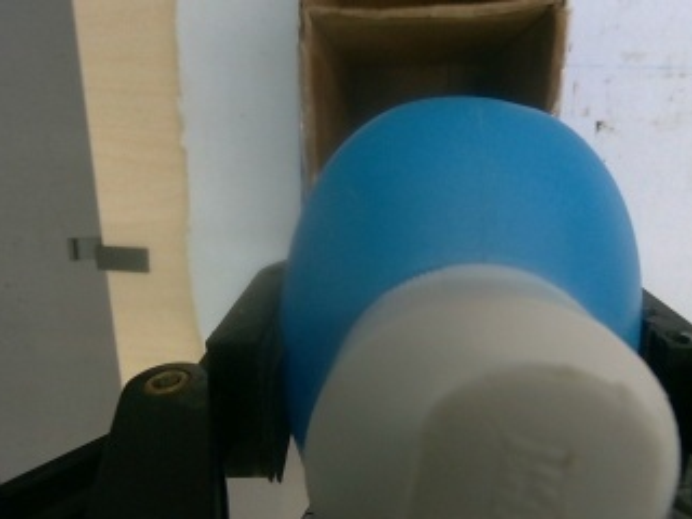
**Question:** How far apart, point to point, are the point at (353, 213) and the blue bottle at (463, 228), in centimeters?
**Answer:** 1.9

